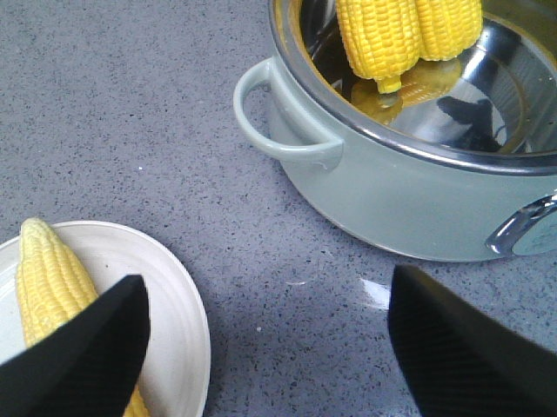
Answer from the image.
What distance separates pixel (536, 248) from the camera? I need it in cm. 24.5 cm
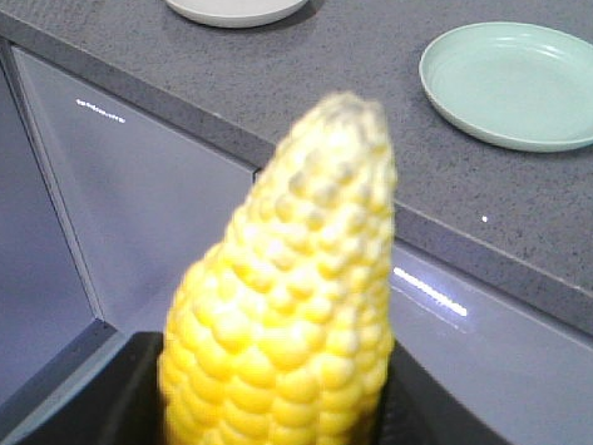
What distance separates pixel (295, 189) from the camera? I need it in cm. 9.0 cm
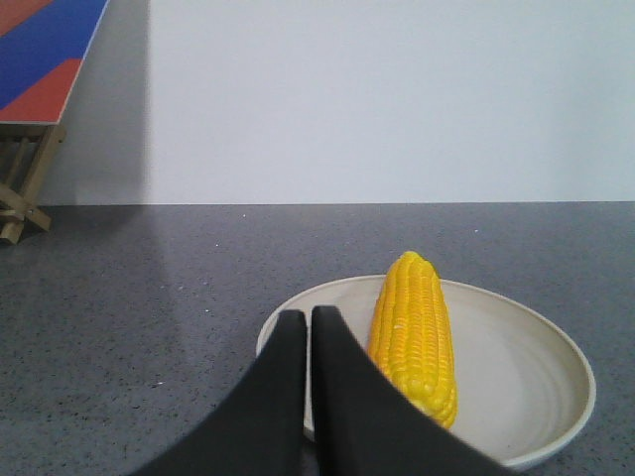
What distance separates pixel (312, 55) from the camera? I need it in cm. 63.1 cm
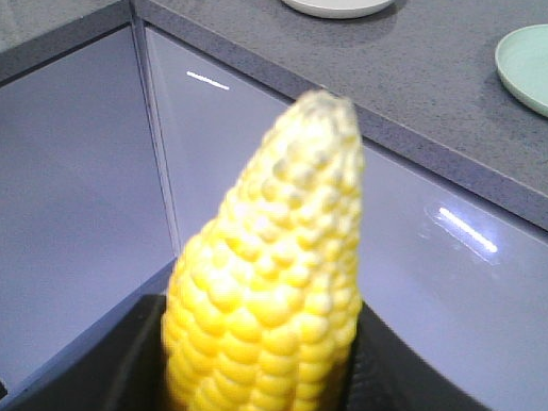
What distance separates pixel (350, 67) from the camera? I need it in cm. 67.6 cm
